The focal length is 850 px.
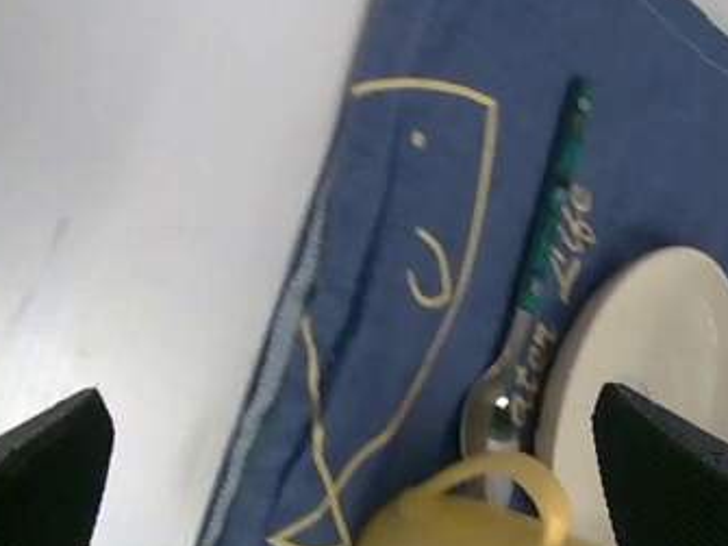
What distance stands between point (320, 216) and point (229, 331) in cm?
5.6

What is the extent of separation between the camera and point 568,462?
1.481ft

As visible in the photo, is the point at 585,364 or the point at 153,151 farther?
the point at 585,364

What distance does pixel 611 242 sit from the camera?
0.45 m

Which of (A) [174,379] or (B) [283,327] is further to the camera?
(B) [283,327]

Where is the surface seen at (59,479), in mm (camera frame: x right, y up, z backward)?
(-44, -30, -120)

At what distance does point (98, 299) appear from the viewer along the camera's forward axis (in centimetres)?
27.1

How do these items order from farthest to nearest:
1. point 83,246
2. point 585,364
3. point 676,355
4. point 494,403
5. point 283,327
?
point 676,355, point 585,364, point 494,403, point 283,327, point 83,246

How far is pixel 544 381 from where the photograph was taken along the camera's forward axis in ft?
1.42

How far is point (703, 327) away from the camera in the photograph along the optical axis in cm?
51.6

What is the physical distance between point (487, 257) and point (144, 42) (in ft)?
0.61

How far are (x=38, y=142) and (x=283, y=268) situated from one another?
0.333 feet

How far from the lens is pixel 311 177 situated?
321 mm

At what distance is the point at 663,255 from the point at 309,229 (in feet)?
0.74

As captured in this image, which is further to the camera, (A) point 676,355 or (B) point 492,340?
(A) point 676,355

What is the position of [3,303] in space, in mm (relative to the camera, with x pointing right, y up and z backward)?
(-107, -9, -251)

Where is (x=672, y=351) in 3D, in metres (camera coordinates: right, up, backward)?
(0.185, -0.047, -0.508)

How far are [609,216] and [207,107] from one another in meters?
0.24

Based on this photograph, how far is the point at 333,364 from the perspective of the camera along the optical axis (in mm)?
334

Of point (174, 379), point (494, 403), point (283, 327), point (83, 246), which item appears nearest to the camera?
point (83, 246)

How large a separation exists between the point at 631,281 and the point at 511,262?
0.08 metres

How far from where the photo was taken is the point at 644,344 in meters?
0.49

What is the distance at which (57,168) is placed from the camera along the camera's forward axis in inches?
10.07
